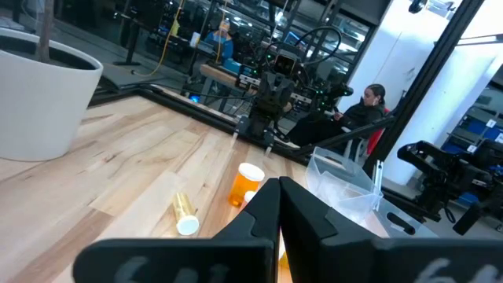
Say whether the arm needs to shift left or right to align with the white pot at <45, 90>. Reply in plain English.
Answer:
With the gripper as reference, the white pot at <45, 90> sits to the left.
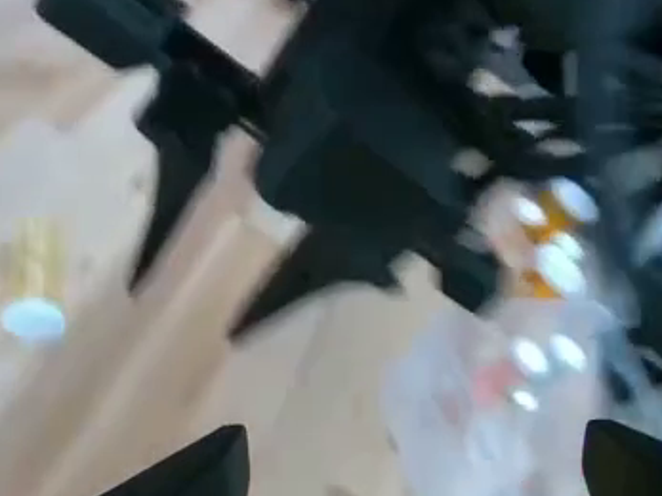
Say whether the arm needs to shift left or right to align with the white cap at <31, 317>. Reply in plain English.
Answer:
With the gripper as reference, the white cap at <31, 317> sits to the left.
